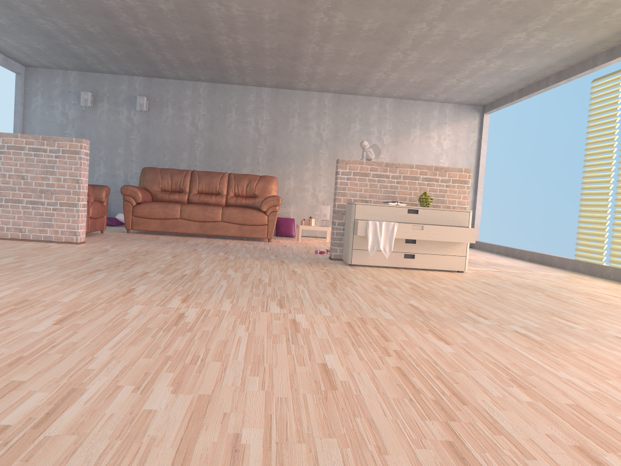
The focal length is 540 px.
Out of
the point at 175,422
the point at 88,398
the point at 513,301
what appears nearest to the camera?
the point at 175,422

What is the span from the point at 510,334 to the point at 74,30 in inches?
245

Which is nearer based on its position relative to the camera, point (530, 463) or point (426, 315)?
point (530, 463)

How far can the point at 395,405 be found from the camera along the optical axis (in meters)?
1.55

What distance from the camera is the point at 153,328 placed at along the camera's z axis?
88.2 inches

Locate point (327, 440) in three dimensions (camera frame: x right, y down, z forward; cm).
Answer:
(4, 50, 129)

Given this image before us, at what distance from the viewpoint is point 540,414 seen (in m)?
1.56

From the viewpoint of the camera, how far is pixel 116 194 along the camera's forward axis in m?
8.79

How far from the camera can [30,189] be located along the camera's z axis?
5337mm

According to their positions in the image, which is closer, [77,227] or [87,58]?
[77,227]

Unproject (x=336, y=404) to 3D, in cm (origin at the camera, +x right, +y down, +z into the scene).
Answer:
(7, 49, 153)

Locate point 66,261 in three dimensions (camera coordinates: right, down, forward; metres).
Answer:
(-1.85, 0.22, 4.07)

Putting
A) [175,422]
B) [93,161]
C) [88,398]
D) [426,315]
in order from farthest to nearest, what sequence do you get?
[93,161] → [426,315] → [88,398] → [175,422]

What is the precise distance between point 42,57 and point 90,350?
7565 mm

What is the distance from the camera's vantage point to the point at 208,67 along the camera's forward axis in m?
7.90

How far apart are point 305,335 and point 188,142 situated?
23.8ft

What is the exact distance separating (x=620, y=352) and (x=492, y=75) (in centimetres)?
564

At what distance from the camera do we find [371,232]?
493cm

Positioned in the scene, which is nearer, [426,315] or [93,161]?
[426,315]

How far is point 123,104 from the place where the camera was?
889cm

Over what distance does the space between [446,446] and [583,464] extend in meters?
0.31

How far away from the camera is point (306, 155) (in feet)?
30.0

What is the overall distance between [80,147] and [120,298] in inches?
121
